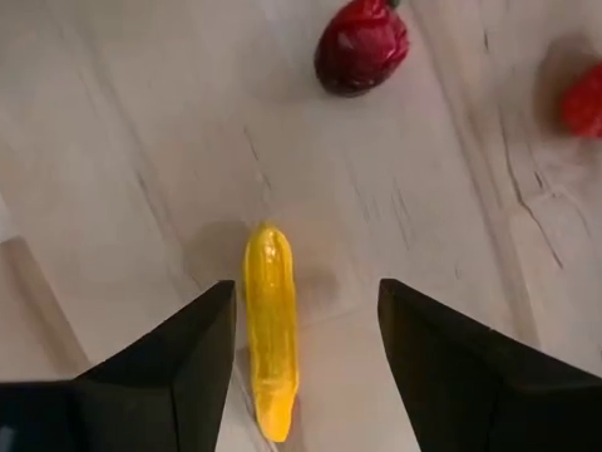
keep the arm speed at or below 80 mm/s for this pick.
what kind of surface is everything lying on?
a pale, wood-look surface
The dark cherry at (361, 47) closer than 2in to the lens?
no
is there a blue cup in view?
no, there's no blue cup here.
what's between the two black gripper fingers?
a long yellow object
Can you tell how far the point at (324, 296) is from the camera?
roughly 4.8in
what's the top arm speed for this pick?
80 mm/s
